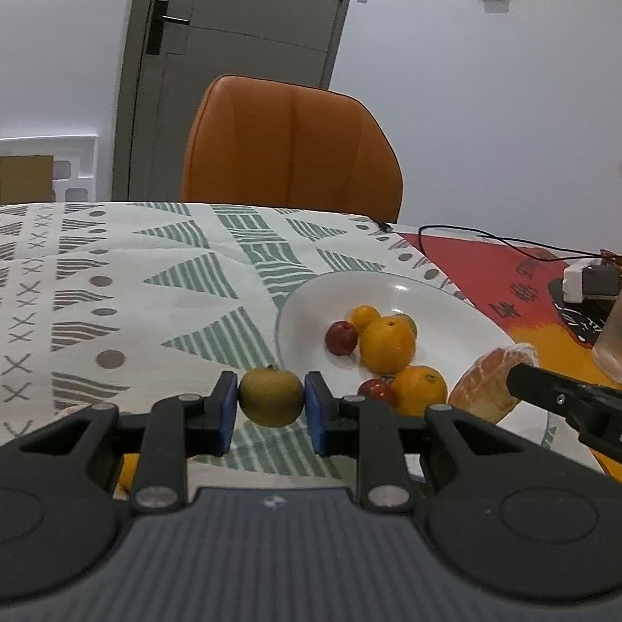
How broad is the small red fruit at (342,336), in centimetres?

Approximately 2.4cm

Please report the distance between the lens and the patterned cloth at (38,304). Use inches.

Approximately 10.3in

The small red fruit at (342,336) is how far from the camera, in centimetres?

Approximately 27.8cm

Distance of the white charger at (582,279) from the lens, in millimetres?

Approximately 471mm

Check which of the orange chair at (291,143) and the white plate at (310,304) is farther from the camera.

The orange chair

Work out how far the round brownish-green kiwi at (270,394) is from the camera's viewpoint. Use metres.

Approximately 0.132m

